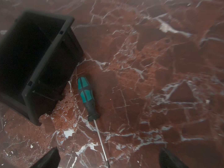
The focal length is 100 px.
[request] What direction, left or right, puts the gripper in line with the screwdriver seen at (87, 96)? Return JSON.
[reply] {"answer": "left"}
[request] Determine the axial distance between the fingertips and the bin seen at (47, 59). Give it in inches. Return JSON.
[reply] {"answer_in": 4.0}
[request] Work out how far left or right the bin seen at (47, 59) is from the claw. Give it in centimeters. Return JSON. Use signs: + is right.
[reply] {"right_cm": -9.1}
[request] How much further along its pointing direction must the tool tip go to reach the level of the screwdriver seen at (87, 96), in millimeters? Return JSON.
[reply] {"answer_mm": 106}
